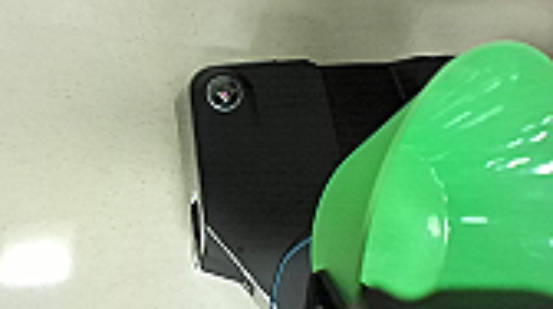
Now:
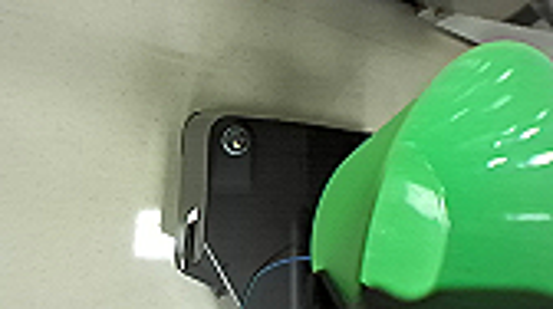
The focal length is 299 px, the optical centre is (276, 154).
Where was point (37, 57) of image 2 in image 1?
[40, 41]
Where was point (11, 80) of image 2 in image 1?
[17, 67]
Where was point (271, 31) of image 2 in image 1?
out of view
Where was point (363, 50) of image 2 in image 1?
out of view
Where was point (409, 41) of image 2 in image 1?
out of view
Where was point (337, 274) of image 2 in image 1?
on the gripper
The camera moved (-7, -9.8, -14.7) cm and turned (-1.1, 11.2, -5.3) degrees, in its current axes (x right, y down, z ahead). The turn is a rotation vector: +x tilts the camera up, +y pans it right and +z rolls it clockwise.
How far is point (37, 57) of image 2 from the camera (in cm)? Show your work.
In image 1: (40, 41)
Lens distortion: small
Corrected for the turn = (40, 41) rotated by (1.1, -11.2, 5.3) degrees = (-61, -19)
Parallax in x = -61 - 37 = -98 px
Pixels from centre = -61 - 276 = -337 px
Depth = (focal length * move right - pixels from centre * move ahead) / parallax = (299 * (-7) - (-337) * (-14.7)) / (-98) = (-2093 - 4953.9) / (-98) = -7046.9 / (-98) = 71.9 cm
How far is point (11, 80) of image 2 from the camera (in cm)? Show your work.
In image 1: (17, 67)
Lens distortion: small
Corrected for the turn = (17, 67) rotated by (1.1, -11.2, 5.3) degrees = (-98, 8)
Parallax in x = -98 - 11 = -109 px
Pixels from centre = -98 - 276 = -374 px
Depth = (focal length * move right - pixels from centre * move ahead) / parallax = (299 * (-7) - (-374) * (-14.7)) / (-109) = (-2093 - 5497.8) / (-109) = -7590.8 / (-109) = 69.6 cm
